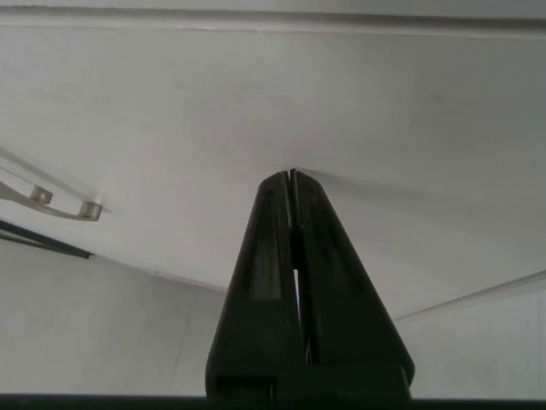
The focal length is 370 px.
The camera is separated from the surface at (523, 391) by 71.7 cm.
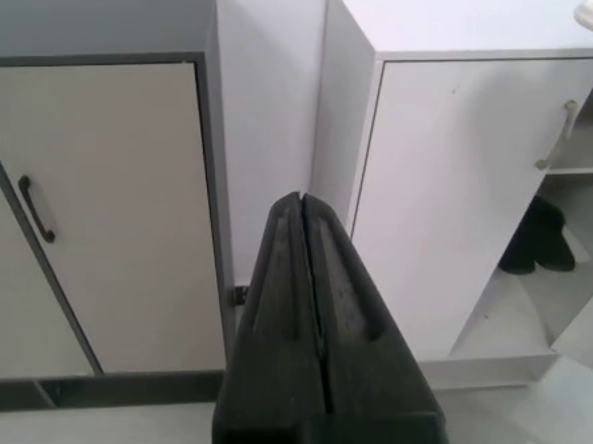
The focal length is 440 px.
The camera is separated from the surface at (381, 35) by 48.7 cm.
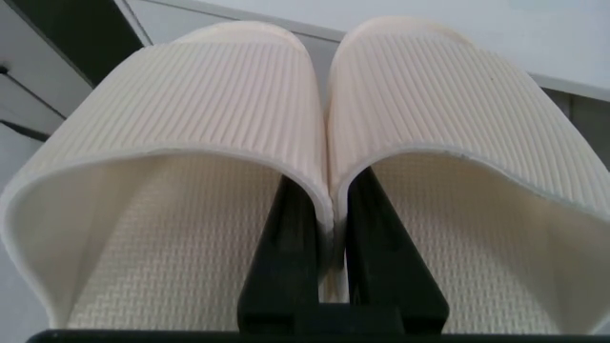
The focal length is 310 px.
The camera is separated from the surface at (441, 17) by 32.3 cm.
